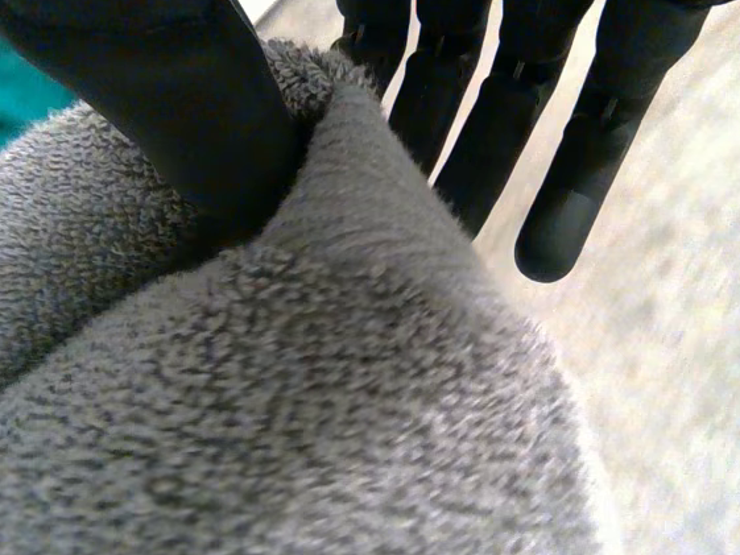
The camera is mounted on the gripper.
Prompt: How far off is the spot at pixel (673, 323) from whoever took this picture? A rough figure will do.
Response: 554 mm

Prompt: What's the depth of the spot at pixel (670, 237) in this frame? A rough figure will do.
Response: 568 mm

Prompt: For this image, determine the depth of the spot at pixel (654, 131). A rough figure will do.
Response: 593 mm

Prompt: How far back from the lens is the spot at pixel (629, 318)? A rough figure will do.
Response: 574 mm

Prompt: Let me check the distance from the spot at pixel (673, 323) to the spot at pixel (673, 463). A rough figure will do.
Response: 145 mm

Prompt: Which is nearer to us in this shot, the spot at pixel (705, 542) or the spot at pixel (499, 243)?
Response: The spot at pixel (705, 542)

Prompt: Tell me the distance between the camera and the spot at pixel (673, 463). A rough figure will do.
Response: 533 mm

